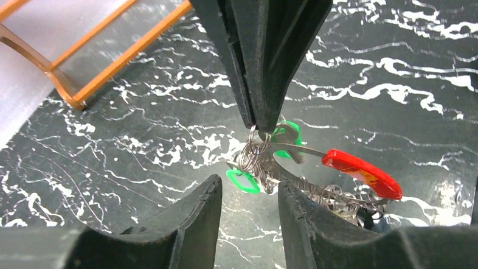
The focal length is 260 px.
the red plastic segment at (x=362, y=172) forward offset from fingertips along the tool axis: 0.3 inches
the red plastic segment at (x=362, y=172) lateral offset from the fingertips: Right: 2.7 inches
